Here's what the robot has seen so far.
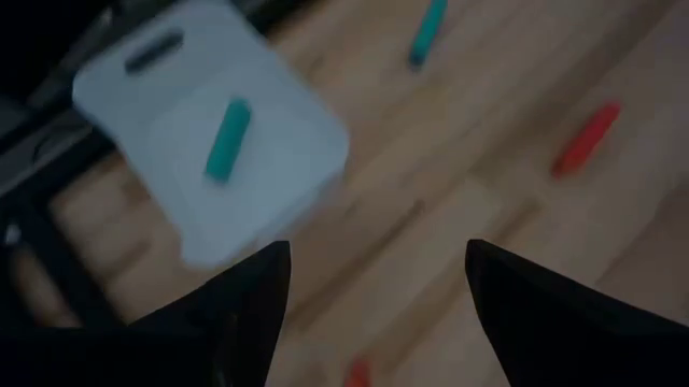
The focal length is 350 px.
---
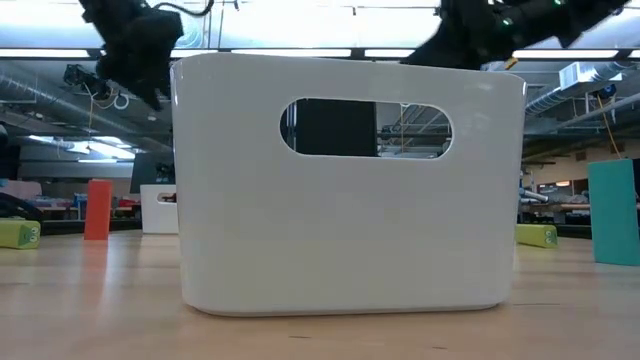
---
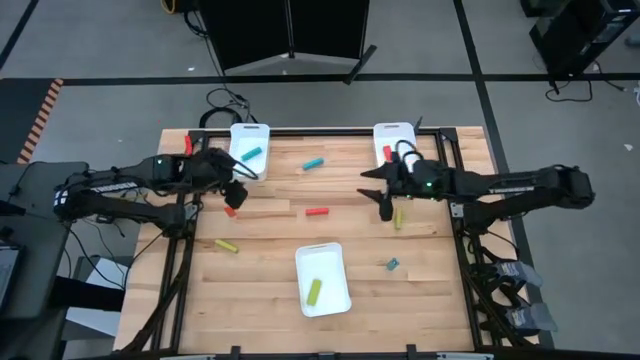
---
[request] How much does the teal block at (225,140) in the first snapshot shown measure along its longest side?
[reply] around 6.4 centimeters
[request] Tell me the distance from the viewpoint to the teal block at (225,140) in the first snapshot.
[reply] around 25.3 centimeters
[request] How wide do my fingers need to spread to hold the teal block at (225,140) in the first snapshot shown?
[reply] around 1.9 centimeters
